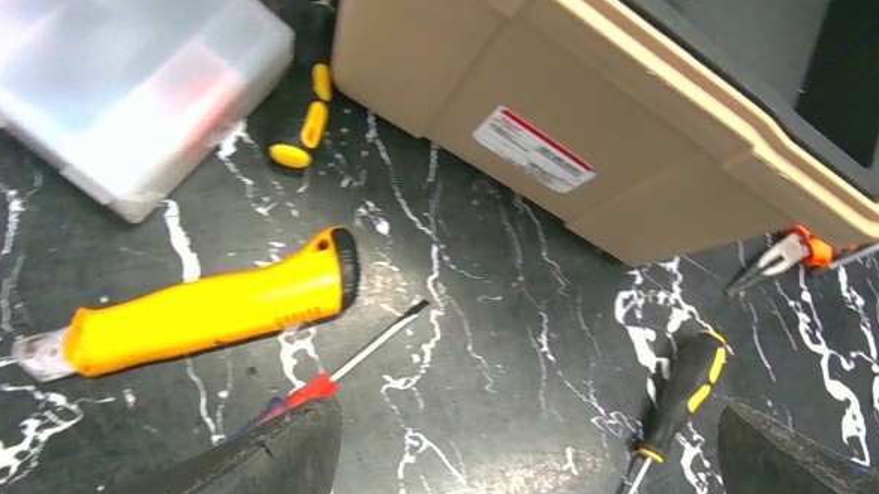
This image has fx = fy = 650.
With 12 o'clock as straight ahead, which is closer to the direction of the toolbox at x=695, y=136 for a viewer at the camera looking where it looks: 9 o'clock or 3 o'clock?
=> 3 o'clock
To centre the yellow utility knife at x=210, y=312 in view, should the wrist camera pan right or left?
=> left
